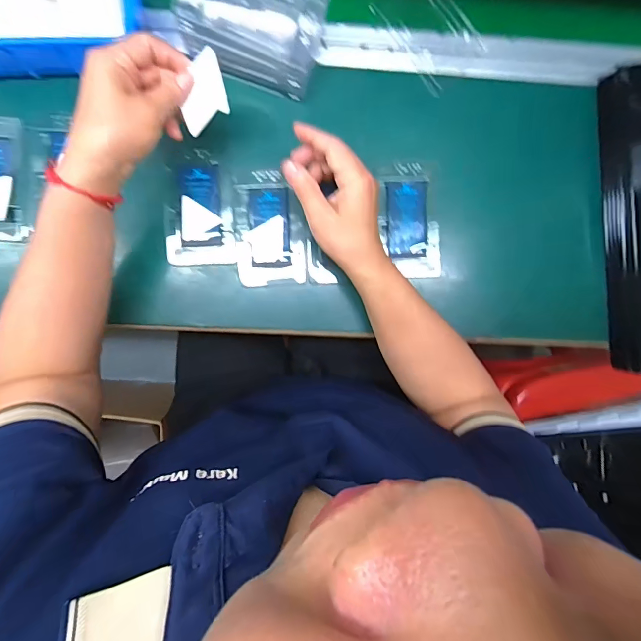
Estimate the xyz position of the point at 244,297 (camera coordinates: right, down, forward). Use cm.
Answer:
(-8.7, -2.6, 44.9)

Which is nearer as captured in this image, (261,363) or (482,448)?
(482,448)

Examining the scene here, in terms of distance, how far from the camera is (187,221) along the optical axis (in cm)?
42.9

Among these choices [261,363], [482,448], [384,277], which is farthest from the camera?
[261,363]

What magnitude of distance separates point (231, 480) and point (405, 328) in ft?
0.697

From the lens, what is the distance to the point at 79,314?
350mm

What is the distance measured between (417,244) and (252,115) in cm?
23.4

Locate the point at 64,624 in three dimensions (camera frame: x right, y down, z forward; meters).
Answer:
(-0.115, 0.136, 0.176)

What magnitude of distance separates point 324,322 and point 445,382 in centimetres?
14.5

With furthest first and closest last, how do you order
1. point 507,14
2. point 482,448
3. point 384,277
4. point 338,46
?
point 507,14 > point 338,46 > point 384,277 > point 482,448

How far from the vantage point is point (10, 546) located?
0.210 meters

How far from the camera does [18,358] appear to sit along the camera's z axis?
13.31 inches

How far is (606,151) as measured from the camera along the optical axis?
0.443 metres

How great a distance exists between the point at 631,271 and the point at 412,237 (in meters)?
0.238

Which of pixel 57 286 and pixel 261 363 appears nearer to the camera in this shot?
pixel 57 286

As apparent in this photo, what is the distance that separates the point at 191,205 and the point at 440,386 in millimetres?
324

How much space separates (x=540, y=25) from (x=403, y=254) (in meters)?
0.820

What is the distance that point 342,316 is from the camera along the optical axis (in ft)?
1.459

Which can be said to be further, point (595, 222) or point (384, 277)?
point (595, 222)

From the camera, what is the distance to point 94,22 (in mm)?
401

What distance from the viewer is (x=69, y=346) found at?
346mm

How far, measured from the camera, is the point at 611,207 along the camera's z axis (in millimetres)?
441

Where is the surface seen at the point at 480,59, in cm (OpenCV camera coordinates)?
(18.0, -29.4, 44.3)
